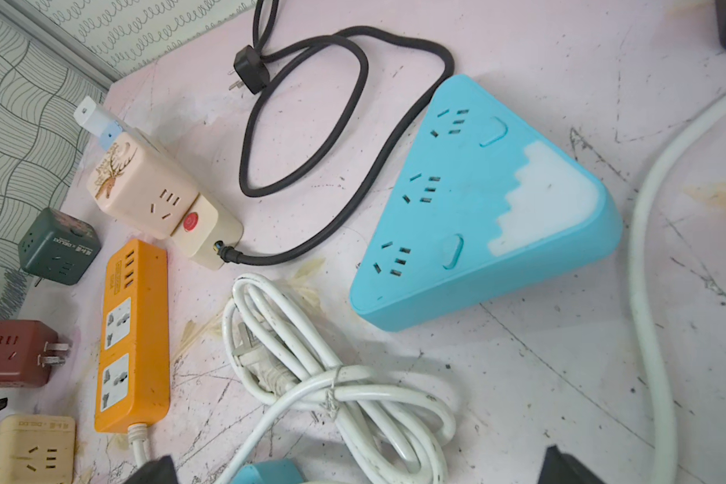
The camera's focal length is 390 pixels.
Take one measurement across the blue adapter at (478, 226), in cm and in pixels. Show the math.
Physical size ≈ 10.6 cm
Opposite edges: (393, 189), (574, 268)
Apparent size = √((574 − 393)² + (268 − 189)²) = 197 px
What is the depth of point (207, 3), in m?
0.550
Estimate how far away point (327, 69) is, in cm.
37.3
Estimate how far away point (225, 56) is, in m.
0.493
